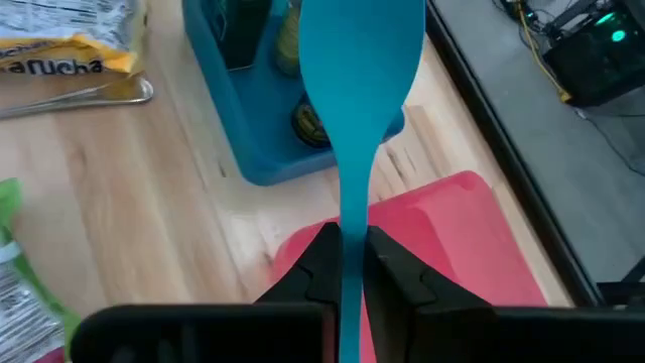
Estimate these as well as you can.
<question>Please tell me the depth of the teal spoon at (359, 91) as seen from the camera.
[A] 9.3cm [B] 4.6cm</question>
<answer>[A] 9.3cm</answer>
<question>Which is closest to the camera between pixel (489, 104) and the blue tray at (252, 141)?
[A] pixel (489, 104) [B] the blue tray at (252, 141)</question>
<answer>[B] the blue tray at (252, 141)</answer>
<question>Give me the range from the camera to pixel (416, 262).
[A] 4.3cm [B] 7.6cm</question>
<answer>[B] 7.6cm</answer>
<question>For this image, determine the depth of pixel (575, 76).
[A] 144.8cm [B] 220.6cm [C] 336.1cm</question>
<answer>[B] 220.6cm</answer>
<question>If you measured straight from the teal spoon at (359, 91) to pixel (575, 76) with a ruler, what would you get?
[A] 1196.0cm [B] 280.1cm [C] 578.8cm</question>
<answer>[B] 280.1cm</answer>
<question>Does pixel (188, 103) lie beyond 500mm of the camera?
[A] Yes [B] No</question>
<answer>[B] No</answer>
